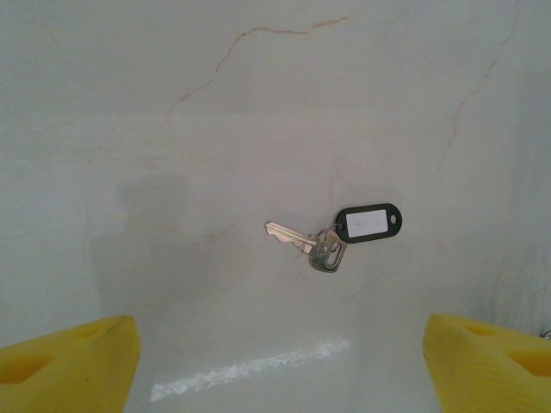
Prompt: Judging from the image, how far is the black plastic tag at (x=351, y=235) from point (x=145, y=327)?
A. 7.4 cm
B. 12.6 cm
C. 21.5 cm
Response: B

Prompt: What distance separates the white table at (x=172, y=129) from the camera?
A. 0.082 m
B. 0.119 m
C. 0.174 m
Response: C

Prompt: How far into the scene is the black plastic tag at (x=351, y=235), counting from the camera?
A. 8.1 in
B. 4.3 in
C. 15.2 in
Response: A

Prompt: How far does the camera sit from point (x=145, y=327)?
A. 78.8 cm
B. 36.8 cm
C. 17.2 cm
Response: C

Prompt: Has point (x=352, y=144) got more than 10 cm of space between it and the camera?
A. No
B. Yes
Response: B

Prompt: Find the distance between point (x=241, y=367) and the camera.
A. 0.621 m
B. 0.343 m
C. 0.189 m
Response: C

